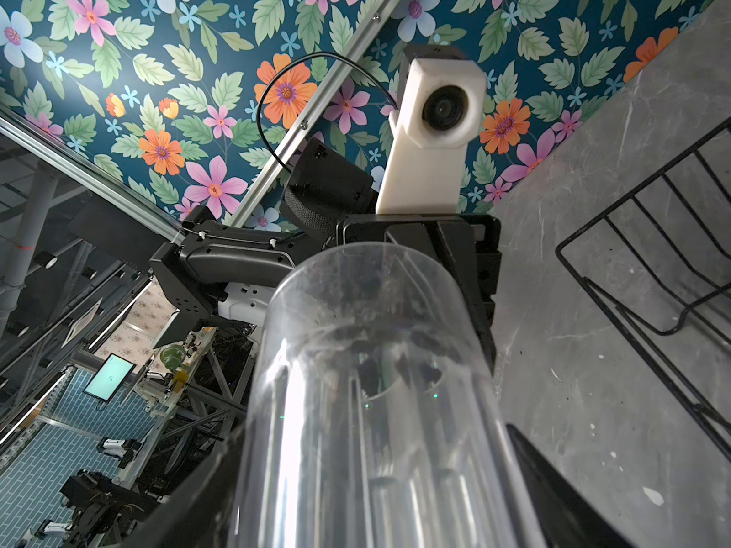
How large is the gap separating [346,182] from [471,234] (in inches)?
4.61

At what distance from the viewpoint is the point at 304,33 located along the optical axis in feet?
1.793

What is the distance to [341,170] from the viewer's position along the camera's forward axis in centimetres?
24.1

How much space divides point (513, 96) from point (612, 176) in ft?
0.853

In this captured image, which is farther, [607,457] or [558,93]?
[558,93]

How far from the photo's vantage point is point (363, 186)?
0.246 m

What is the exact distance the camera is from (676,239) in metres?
0.329

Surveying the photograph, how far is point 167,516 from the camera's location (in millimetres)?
64

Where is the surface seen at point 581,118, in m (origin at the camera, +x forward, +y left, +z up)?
(0.611, -0.446, 0.300)

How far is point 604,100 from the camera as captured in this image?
593 millimetres

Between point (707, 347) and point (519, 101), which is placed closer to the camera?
point (707, 347)

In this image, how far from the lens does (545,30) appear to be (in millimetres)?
535

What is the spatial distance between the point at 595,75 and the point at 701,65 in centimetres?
17.9

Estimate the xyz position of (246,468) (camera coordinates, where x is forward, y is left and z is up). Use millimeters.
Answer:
(72, 27, -41)

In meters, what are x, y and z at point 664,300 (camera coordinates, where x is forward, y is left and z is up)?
(0.310, -0.311, -0.026)

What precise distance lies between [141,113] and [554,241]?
799 mm

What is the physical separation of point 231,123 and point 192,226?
0.351 meters

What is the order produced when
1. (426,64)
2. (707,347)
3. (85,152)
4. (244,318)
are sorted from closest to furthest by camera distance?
(426,64)
(707,347)
(244,318)
(85,152)

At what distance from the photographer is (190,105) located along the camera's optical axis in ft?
2.001

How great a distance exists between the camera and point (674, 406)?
10.52 inches

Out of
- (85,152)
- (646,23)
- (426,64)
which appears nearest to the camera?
(426,64)
